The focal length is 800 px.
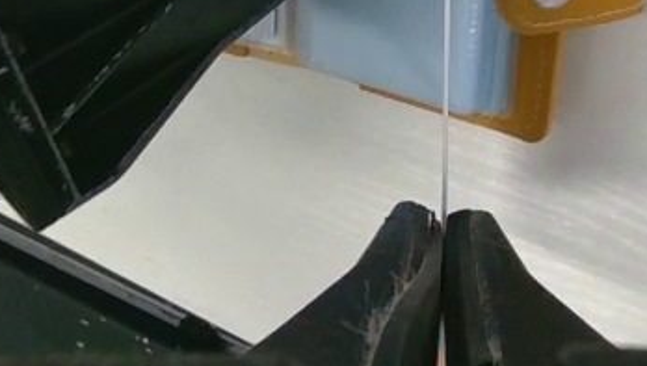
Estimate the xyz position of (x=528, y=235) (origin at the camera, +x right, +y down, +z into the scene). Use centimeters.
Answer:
(5.8, 1.5, 22.3)

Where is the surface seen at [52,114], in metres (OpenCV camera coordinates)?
(-0.051, -0.014, 0.165)

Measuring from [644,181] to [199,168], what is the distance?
0.514ft

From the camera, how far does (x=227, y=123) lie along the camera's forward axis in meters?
0.28

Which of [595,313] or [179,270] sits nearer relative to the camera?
[595,313]

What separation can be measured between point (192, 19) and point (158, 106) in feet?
0.07

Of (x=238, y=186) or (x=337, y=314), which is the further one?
(x=238, y=186)

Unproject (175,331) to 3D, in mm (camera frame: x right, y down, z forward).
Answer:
(-58, 59, 343)

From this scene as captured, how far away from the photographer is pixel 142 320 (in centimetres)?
35.4

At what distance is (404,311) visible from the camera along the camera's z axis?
0.09m

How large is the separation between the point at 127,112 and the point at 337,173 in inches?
3.47

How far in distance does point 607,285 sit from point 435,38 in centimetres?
8.3

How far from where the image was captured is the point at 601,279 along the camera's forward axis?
215 millimetres

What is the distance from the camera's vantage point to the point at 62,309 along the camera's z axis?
0.38 meters

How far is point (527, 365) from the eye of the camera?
0.07 metres

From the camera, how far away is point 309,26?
22.4 cm

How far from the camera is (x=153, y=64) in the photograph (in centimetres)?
18.3

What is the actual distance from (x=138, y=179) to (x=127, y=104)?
0.445 feet

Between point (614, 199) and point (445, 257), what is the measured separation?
0.10m

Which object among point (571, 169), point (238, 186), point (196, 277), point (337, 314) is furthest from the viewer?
point (196, 277)

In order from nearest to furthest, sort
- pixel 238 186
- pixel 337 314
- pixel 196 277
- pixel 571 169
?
pixel 337 314, pixel 571 169, pixel 238 186, pixel 196 277

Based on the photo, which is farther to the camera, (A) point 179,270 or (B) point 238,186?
(A) point 179,270

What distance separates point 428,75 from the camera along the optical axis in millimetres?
207
